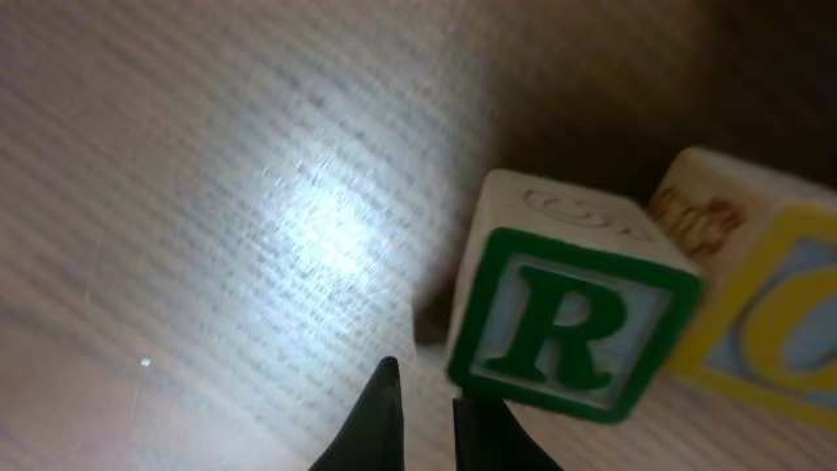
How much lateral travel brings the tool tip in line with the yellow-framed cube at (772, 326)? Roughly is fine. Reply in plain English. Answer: Just about 5 cm to the right.
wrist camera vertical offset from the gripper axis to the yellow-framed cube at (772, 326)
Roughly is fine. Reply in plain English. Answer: Shift 4 cm up to line up.
